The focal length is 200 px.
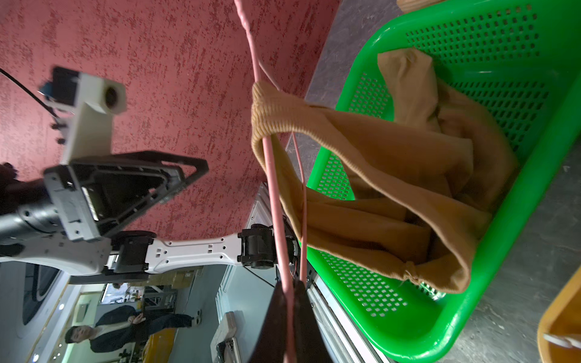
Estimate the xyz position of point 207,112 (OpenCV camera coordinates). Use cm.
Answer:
(-24.2, -18.4, 61.8)

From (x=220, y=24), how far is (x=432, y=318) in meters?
0.717

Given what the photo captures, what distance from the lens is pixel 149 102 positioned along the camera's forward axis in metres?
0.550

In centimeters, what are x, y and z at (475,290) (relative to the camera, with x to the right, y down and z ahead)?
(16.0, 9.0, 17.2)

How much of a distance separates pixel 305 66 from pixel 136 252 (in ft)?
2.226

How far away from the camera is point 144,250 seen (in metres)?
0.419

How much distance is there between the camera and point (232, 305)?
2.657ft

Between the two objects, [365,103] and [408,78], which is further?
[365,103]

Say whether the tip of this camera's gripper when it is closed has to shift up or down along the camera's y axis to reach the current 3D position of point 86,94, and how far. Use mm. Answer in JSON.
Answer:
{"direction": "up", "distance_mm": 122}

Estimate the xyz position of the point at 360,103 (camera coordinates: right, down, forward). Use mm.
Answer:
(130, -122, 361)

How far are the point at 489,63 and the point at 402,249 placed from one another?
0.250 metres

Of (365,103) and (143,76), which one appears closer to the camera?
(365,103)

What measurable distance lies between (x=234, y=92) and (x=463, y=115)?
563 millimetres

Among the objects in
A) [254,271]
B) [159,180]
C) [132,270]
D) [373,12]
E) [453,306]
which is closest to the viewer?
[453,306]

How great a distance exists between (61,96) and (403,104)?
427mm

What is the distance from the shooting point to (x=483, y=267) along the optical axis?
171 mm

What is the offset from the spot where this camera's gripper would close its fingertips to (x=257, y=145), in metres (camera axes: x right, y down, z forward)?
(-0.016, -0.067, 0.016)

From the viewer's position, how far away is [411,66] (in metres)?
0.315

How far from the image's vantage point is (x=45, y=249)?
0.891ft

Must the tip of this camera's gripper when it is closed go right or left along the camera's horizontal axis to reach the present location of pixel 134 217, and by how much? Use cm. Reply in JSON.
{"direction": "left", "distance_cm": 13.7}

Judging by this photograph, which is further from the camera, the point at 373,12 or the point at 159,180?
the point at 373,12

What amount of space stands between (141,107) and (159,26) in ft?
0.632

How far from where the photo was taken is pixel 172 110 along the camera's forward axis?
580mm

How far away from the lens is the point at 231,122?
0.660m

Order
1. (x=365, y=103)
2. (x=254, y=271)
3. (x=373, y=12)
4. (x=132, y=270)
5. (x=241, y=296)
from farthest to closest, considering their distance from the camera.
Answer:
(x=241, y=296) → (x=254, y=271) → (x=373, y=12) → (x=132, y=270) → (x=365, y=103)

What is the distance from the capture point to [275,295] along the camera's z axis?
83 mm

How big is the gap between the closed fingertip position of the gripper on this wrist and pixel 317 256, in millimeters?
263
